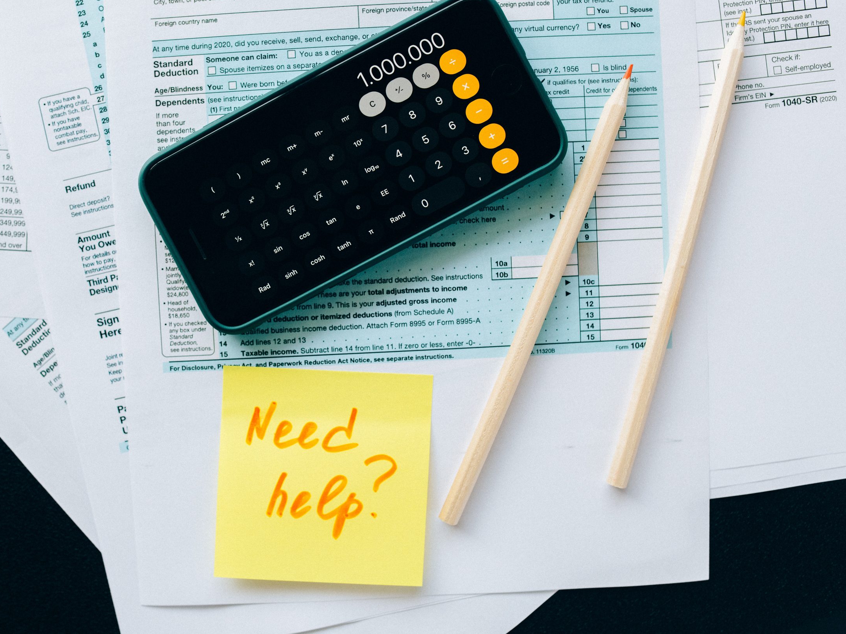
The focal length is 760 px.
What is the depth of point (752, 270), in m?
0.282
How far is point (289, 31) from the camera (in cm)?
27.5
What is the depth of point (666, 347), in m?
0.279
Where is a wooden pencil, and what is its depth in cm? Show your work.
Pixel: (678, 259)
Edges: (618, 487), (742, 16)
Apparent size = sqrt((742 - 618)**2 + (487 - 16)**2) = 487 px
Real size ~ 17.5 cm
Distance = focal length * real size / apparent size = 760 * 17.5 / 487 = 27.3 cm
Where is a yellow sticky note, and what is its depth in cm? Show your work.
Pixel: (322, 476)
Edges: (286, 580), (358, 372)
Apparent size = sqrt((358 - 286)**2 + (580 - 372)**2) = 220 px
Real size ~ 7.9 cm
Distance = focal length * real size / apparent size = 760 * 7.9 / 220 = 27.3 cm
